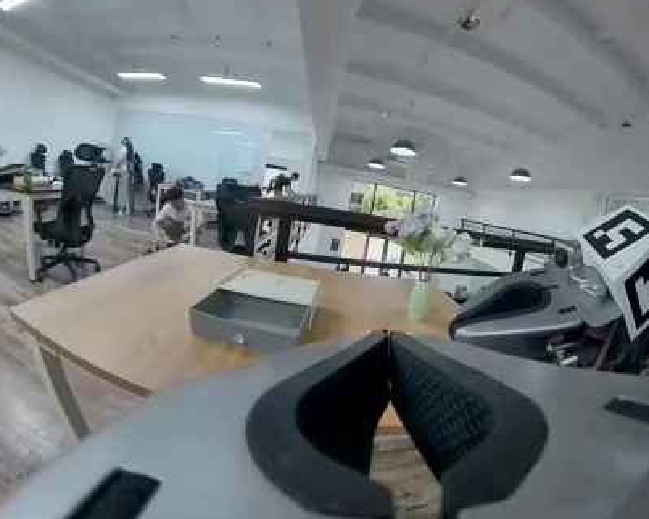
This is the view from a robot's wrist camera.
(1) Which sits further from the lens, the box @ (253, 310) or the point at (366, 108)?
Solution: the point at (366, 108)
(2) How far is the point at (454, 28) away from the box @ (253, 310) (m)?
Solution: around 3.72m
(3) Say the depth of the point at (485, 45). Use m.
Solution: around 2.01m
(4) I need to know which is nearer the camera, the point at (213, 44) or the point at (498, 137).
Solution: the point at (213, 44)
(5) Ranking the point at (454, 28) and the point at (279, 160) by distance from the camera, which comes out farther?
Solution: the point at (279, 160)
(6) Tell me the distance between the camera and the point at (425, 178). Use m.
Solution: around 5.70m
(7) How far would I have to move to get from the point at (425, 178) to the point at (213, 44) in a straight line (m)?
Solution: around 5.69m
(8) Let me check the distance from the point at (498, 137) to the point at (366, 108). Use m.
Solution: around 3.13m
